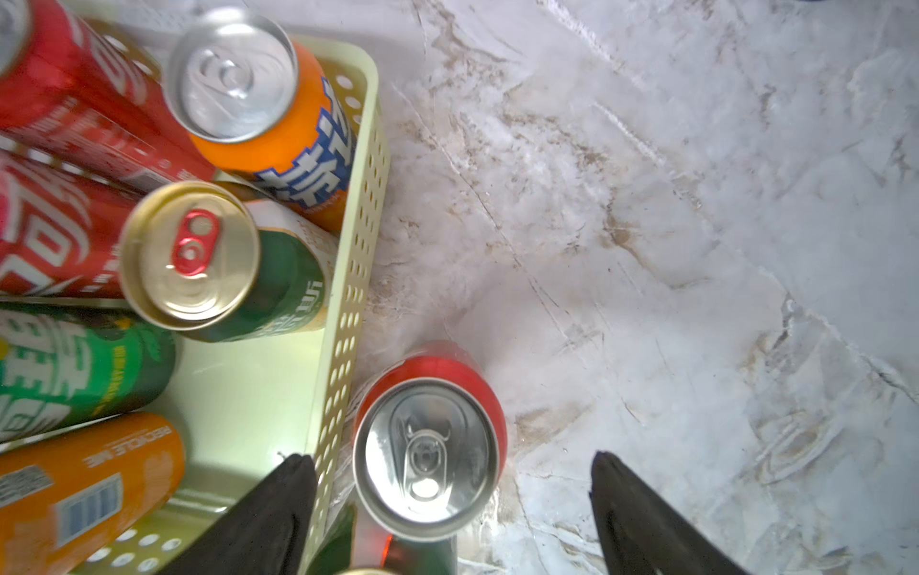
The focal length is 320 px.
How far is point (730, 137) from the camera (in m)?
0.25
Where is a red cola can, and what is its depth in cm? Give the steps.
Location: (432, 428)
Edge pixels: (360, 496), (496, 396)
Size in the image = √((496 − 360)² + (496 − 396)²) = 169 px
Physical size ≈ 6.1 cm
Distance from the camera = focal length × physical size ÷ size in the image = 320 × 6.1 ÷ 169 = 11.6 cm
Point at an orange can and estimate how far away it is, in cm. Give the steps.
Location: (250, 94)
Edge pixels: (236, 175), (308, 51)
Size in the image = √((308 − 236)² + (175 − 51)²) = 143 px
Physical size ≈ 5.8 cm
Distance from the camera = focal length × physical size ÷ size in the image = 320 × 5.8 ÷ 143 = 13.0 cm
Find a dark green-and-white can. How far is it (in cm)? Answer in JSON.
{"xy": [228, 264], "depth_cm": 12.4}
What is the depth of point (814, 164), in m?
0.24
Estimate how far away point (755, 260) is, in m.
0.24
